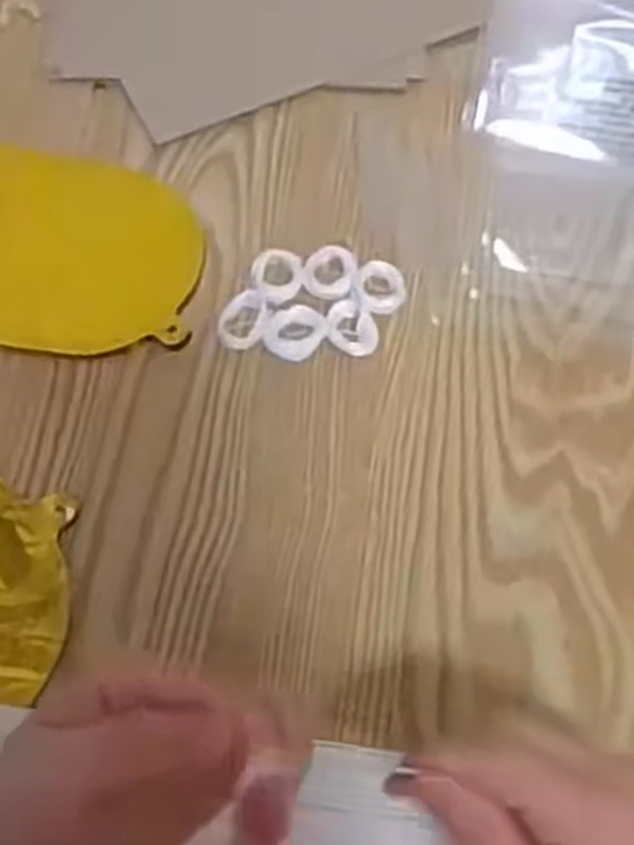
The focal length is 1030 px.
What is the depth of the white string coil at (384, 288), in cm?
48.0
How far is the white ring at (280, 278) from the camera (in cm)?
48.5
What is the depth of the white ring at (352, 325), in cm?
47.2
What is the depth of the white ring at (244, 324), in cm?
47.8
